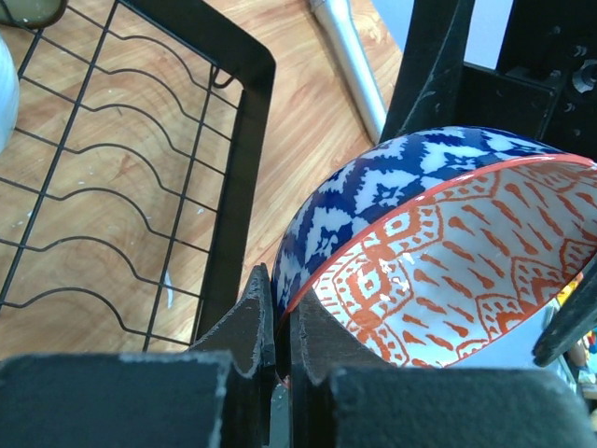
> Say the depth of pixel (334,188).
About 11.0 centimetres
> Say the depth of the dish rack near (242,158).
About 34.6 centimetres
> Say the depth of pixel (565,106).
About 17.0 centimetres
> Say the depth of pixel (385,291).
About 17.3 centimetres
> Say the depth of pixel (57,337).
About 25.5 centimetres
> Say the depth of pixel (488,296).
About 16.8 centimetres
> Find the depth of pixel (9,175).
About 25.9 centimetres
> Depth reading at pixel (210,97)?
About 37.2 centimetres
